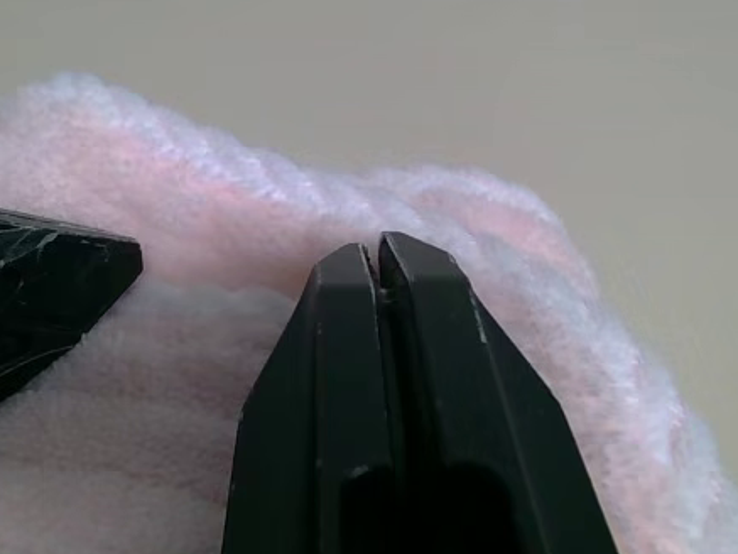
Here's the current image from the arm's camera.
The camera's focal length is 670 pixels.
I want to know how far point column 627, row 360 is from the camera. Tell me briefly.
From the viewpoint of this photo, point column 627, row 360 is 91 millimetres away.

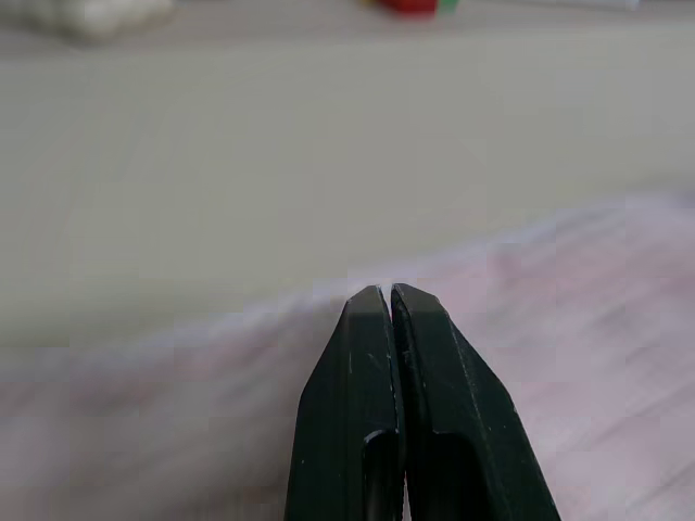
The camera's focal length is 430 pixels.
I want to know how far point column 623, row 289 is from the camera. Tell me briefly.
From the viewpoint of this photo, point column 623, row 289 is 131 millimetres away.

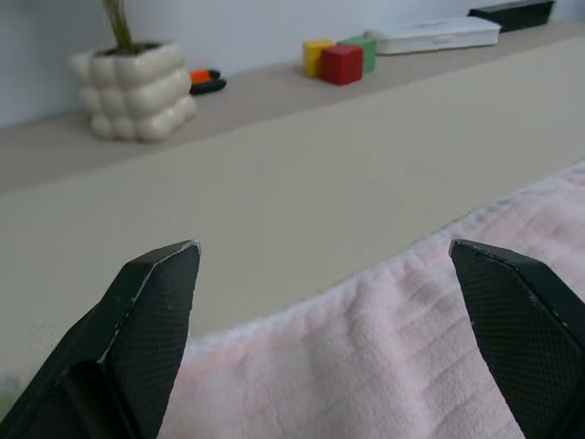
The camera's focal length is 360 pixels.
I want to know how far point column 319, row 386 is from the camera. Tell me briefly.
From the viewpoint of this photo, point column 319, row 386 is 142 millimetres away.

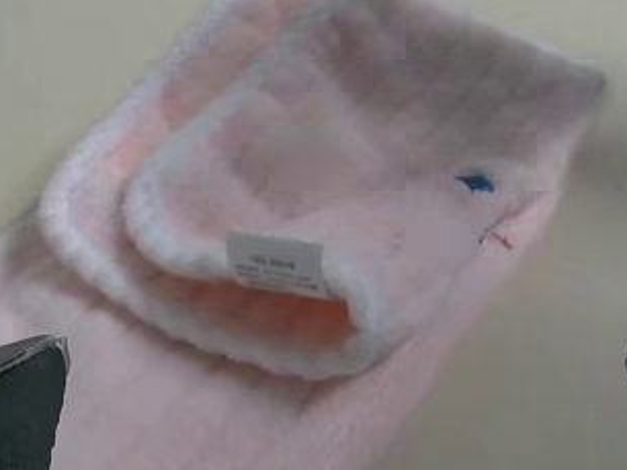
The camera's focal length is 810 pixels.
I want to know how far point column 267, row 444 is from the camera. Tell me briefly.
From the viewpoint of this photo, point column 267, row 444 is 184 millimetres away.

